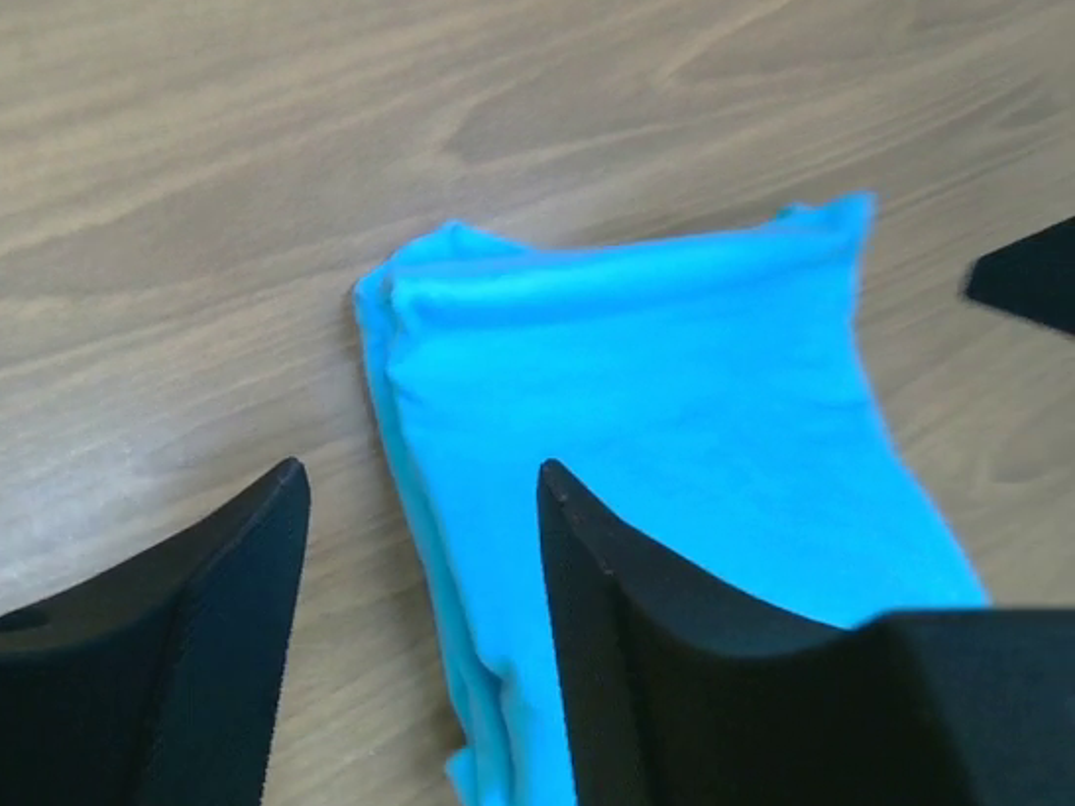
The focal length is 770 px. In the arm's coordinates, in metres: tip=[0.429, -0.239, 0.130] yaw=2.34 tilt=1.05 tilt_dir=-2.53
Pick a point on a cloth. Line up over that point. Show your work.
Cloth: at (688, 372)
Going straight down, the gripper lands at: (340, 486)
Error right in the image ≈ 0.120 m
Error up in the image ≈ 0.041 m
Image right, in the arm's axes = (cos(yaw), sin(yaw)) = (cos(2.34), sin(2.34)) = (-0.696, 0.718)
Image up, in the arm's axes = (-sin(yaw), cos(yaw)) = (-0.718, -0.696)
Move = error right × image right + error up × image up = 0.120 × (-0.696, 0.718) + 0.041 × (-0.718, -0.696) = (-0.113, 0.058) m
New position = tip + move = (0.429, -0.239) + (-0.113, 0.058) = (0.316, -0.181) m
Length of the move = √((-0.113)² + 0.058²) = 0.127 m
Lined up to begin with (within 0.02 m)? 0.127 ≥ 0.02, so no
